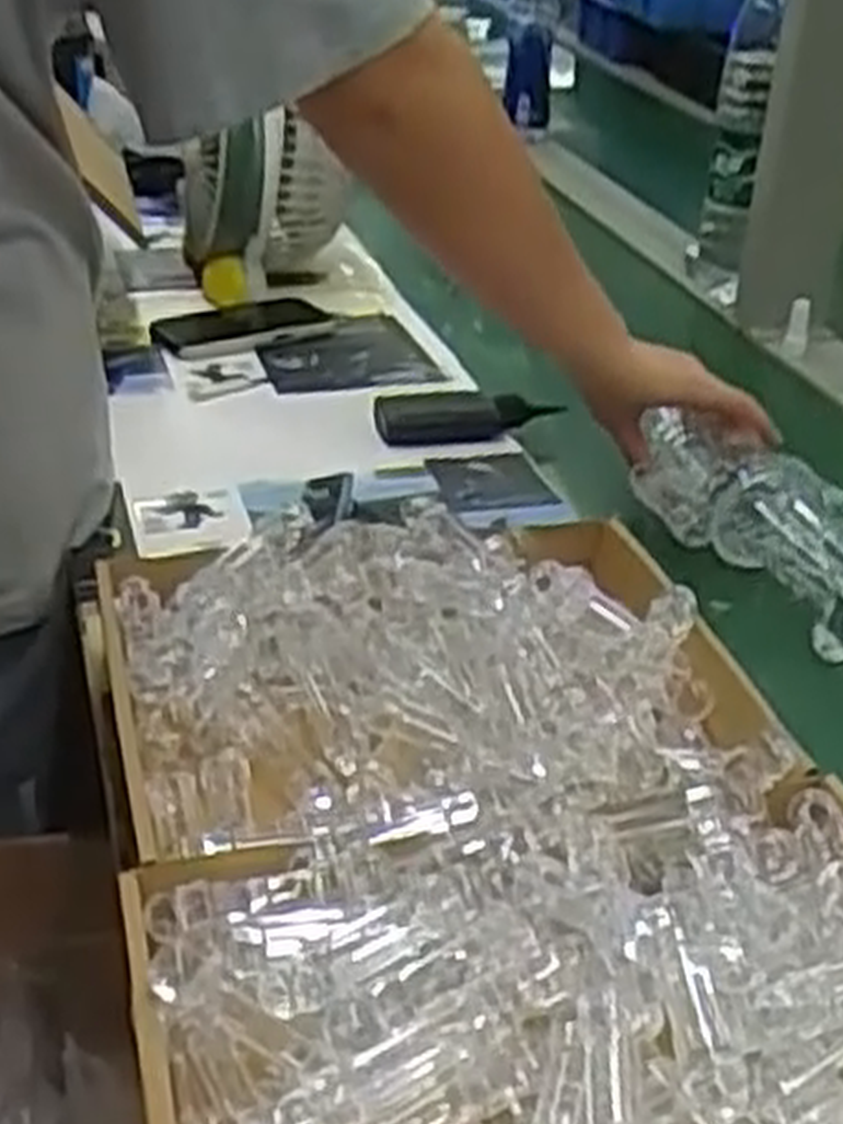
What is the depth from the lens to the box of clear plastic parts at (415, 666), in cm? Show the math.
Edges: (121, 763), (771, 714)
Physical size across the line of sight ≈ 32.3 cm
Apparent size = √((771 − 121)² + (763 − 714)²) = 652 px
Focal length ≈ 1450 px
Distance from the camera = focal length × physical size / apparent size = 1450 × 32.3 / 652 = 71.8 cm
